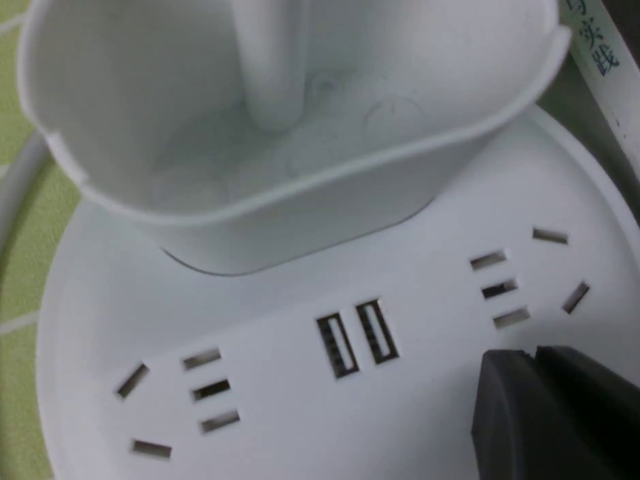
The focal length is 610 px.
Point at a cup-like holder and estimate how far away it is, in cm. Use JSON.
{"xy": [267, 221], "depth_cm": 8.2}
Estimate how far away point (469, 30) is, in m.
0.105
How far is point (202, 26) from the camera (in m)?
0.098
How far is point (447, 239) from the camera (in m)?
0.129
